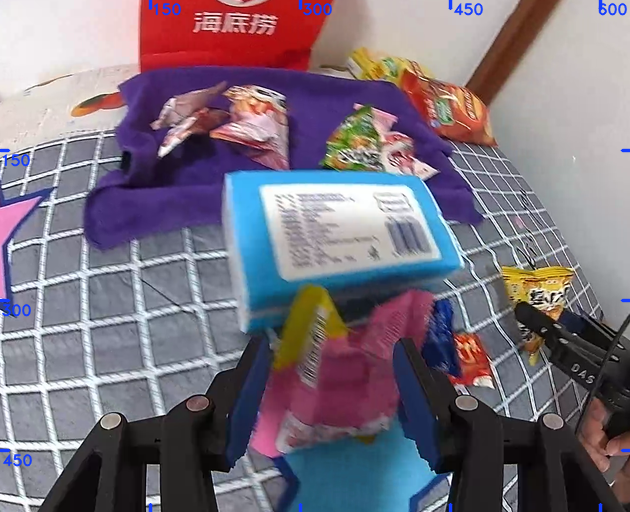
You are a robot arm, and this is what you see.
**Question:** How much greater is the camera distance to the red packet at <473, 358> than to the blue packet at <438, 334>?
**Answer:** 2.9 cm

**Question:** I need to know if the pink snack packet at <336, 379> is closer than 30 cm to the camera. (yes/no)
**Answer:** yes

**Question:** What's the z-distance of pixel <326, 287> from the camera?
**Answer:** 16.5 cm

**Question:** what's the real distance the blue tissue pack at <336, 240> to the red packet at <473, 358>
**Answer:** 14.0 cm

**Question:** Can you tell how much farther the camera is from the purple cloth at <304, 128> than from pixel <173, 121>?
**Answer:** 6.3 cm

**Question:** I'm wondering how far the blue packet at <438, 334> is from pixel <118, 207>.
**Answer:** 22.8 cm

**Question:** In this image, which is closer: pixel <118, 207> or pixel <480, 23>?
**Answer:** pixel <118, 207>

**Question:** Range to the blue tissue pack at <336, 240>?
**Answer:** 17.8 cm

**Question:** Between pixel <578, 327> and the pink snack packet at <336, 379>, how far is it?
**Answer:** 25.0 cm

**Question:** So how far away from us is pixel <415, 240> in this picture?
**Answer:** 19.7 cm

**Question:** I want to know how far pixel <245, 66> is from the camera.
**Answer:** 30.7 cm

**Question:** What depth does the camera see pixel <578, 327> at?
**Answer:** 20.3 cm

